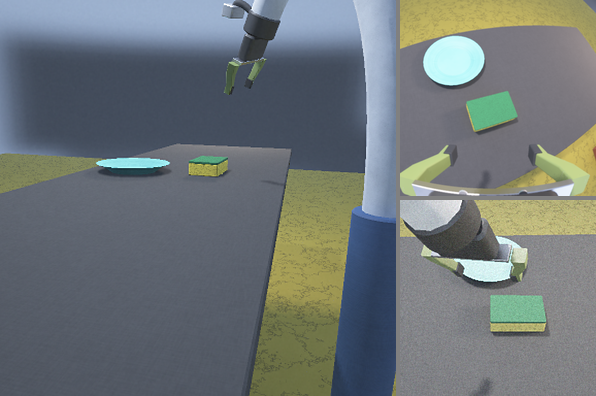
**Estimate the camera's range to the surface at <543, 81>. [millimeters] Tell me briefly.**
I'd say 444 millimeters.

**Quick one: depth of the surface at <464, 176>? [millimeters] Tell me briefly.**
Somewhere near 288 millimeters.

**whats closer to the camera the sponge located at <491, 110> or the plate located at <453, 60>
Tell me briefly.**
The sponge is closest.

